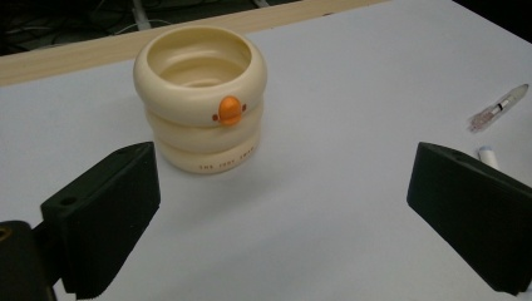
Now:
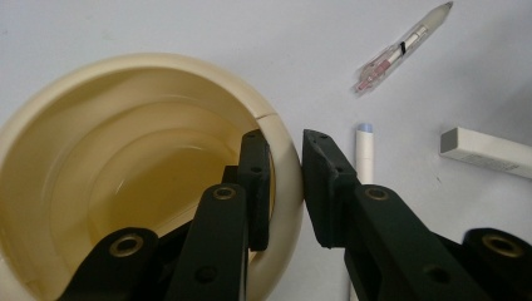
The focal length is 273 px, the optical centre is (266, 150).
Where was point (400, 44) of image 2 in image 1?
[497, 104]
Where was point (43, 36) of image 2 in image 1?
[281, 87]
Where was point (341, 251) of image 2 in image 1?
hidden
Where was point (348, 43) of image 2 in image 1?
[458, 103]
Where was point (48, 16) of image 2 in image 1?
[282, 79]
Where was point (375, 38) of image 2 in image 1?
[477, 101]
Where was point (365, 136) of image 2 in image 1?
[488, 152]
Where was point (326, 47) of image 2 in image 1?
[444, 104]
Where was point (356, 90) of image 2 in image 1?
[472, 129]
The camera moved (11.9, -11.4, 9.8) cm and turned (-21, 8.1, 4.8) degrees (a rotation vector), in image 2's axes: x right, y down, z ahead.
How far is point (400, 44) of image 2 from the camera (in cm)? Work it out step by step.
Match in image 1: (497, 104)
Lens distortion: small
Without the rotation = (497, 104) rotated by (21, -8.1, -4.8) degrees = (456, -19)
Shift in y = -19 - 44 = -63 px
Pixels from centre = -19 - 150 = -169 px
Depth = (focal length * move down - pixels from centre * move ahead) / shift = (273 * (-11.4) - (-169) * 9.8) / (-63) = (-3112.2 - (-1656.2)) / (-63) = -1456 / (-63) = 23.1 cm
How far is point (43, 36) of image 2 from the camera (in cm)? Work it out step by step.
Match in image 1: (281, 87)
Lens distortion: small
Without the rotation = (281, 87) rotated by (21, -8.1, -4.8) degrees = (230, -34)
Shift in x = 230 - 43 = 187 px
Pixels from centre = 230 - 266 = -36 px
Depth = (focal length * move right - pixels from centre * move ahead) / shift = (273 * 11.9 - (-36) * 9.8) / 187 = (3248.7 - (-352.8)) / 187 = 3601.5 / 187 = 19.3 cm
